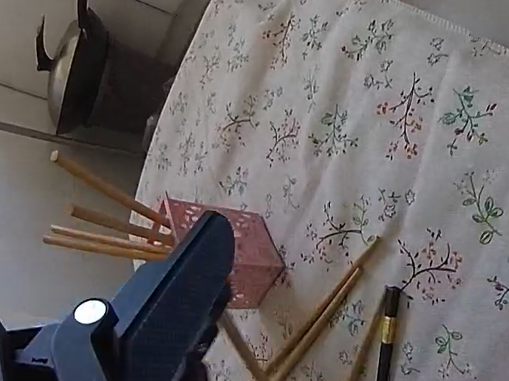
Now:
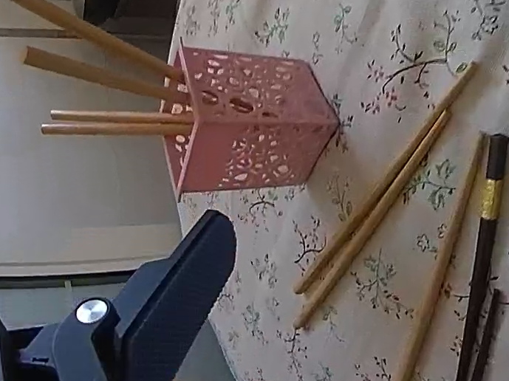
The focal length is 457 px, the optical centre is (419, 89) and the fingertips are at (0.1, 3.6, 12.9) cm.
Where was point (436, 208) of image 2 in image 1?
[352, 333]
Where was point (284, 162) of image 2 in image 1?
[241, 292]
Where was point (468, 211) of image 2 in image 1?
[374, 337]
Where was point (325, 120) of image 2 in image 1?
[274, 263]
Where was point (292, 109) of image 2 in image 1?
[249, 254]
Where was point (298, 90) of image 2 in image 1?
[253, 239]
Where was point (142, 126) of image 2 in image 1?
[127, 251]
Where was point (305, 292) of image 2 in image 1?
out of view
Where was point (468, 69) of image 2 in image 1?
[375, 240]
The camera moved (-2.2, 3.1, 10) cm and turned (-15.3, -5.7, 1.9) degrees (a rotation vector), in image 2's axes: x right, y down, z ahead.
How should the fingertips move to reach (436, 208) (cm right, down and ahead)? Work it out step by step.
Match in image 1: (352, 333)
Lens distortion: too large to triangulate
Depth ~ 24.1 cm
Right of the camera ~ 1.0 cm
Down from the camera ~ 6.4 cm
From the fingertips = (right, down, depth) - fingertips = (1.0, 6.4, 24.1) - (0.1, 3.6, 12.9) = (0.9, 2.8, 11.2) cm
Would the fingertips close on that exact spot? no
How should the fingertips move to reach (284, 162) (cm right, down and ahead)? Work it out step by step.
Match in image 1: (241, 292)
Lens distortion: too large to triangulate
Depth ~ 30.0 cm
Right of the camera ~ -9.2 cm
Down from the camera ~ 5.0 cm
From the fingertips = (right, down, depth) - fingertips = (-9.2, 5.0, 30.0) - (0.1, 3.6, 12.9) = (-9.3, 1.4, 17.1) cm
Would the fingertips close on that exact spot? no
